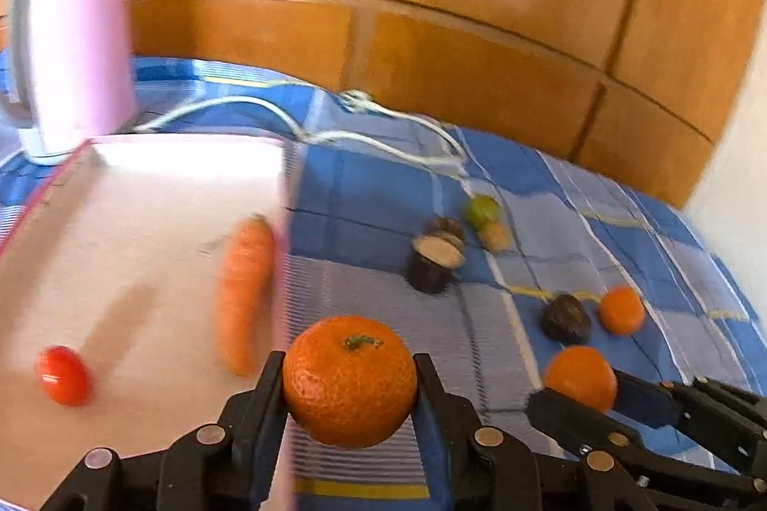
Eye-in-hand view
| the carrot located at (249, 256) grasp width | 0.022 metres |
| the small red tomato located at (63, 371)/the carrot located at (249, 256) closer to camera | the small red tomato |
| the small red tomato located at (63, 371) / the pink-rimmed white tray located at (107, 267) distance | 0.095 metres |
